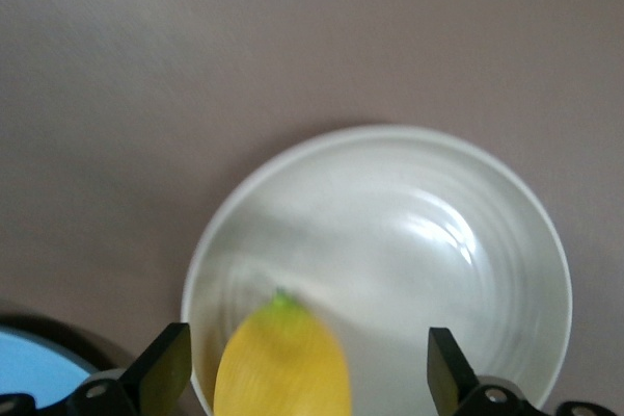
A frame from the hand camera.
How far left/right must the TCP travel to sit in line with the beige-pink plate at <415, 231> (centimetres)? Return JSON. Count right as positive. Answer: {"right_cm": 5.3}
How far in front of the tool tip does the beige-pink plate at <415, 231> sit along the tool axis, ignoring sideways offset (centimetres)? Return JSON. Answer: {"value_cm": 5.2}
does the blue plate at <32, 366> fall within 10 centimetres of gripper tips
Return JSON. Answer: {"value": false}
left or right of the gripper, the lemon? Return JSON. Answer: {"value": "left"}
